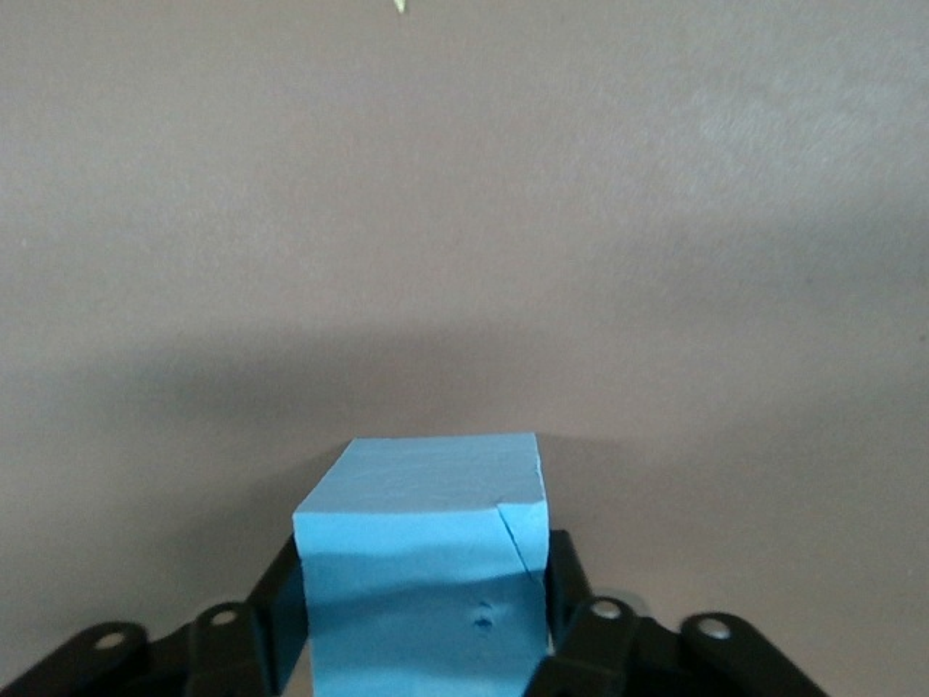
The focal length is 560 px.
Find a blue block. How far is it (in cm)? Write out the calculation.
Pixel: (421, 533)
Edges: (302, 565), (545, 565)
Size in pixels = 545 - 302 = 243 px
Actual size ~ 5.8 cm
Depth = focal length * actual size / size in pixels = 560 * 5.8 / 243 = 13.4 cm
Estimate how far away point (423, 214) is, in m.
0.18
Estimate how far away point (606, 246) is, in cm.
17.4
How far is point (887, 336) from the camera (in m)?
0.17
